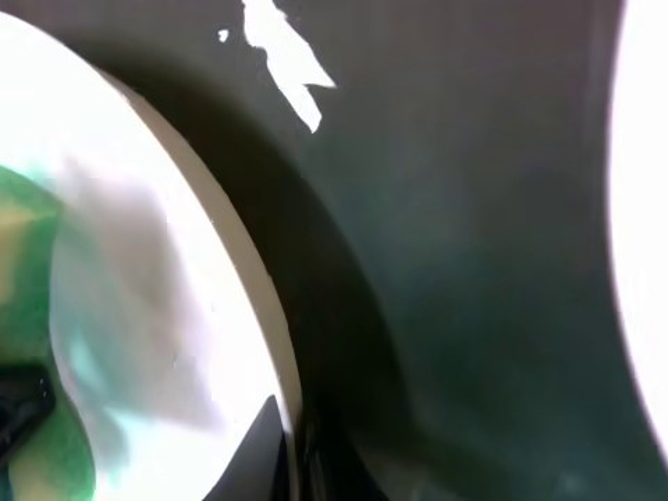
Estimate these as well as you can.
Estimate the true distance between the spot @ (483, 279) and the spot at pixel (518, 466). Roughly 3.6 centimeters
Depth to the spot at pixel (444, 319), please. Roughly 8.5 centimeters
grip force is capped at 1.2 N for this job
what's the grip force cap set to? 1.2 N
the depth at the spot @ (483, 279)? Roughly 8.0 centimeters
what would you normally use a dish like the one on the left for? it's normally used for holding or serving food.
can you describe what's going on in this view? the camera is looking down very close at a dark, slightly shiny surface, with the curved edge of a white dish on the left and another white shape on the right. something green and patchy yellow sits inside the left dish, and dark pointed gripper tips show at the bottom. there's also a jagged bright white patch near the top.
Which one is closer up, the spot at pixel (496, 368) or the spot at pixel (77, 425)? The spot at pixel (496, 368)
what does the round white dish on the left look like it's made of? it looks like glazed ceramic or a smooth hard plastic.
